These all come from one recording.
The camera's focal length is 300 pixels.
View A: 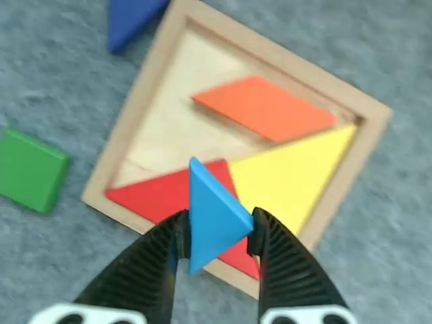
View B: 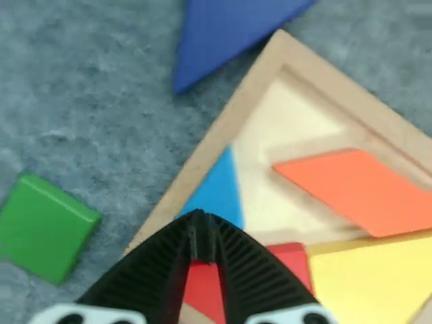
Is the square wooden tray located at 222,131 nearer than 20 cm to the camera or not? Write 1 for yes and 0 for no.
1
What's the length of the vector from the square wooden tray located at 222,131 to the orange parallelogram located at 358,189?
5.6 cm
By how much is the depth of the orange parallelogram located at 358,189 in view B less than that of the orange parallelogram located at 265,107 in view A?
3.8 cm
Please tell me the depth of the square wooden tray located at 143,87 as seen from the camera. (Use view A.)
15.8 cm
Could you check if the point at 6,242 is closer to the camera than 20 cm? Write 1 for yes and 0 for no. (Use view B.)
1
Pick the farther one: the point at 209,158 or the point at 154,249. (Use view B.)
The point at 209,158
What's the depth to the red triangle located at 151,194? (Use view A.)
16.2 cm
